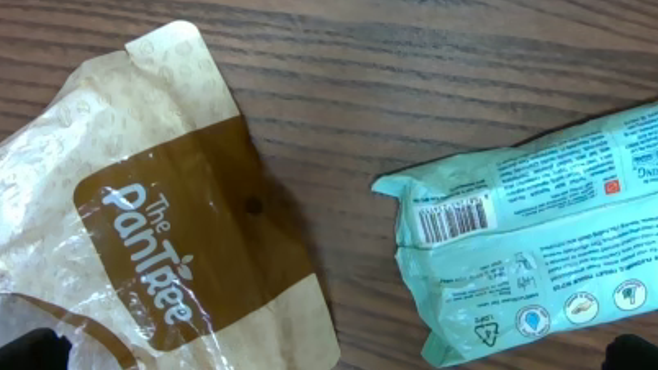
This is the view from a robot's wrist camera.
Between the spot at (123, 334) and the spot at (398, 279), the one more in the foreground is the spot at (123, 334).
The range from the camera to the spot at (491, 210) is 19.0 cm.
Seen from the camera, the spot at (338, 244) lies at a depth of 21.7 cm.
The estimated depth of the spot at (221, 136) from the camera is 20.0 cm.
As the crow flies, the spot at (221, 136) to the spot at (123, 334) is 7.7 cm.
The range from the camera to the spot at (102, 123) is 18.9 cm.
Along the camera's viewing axis, the spot at (189, 162) is 19.1 cm out.
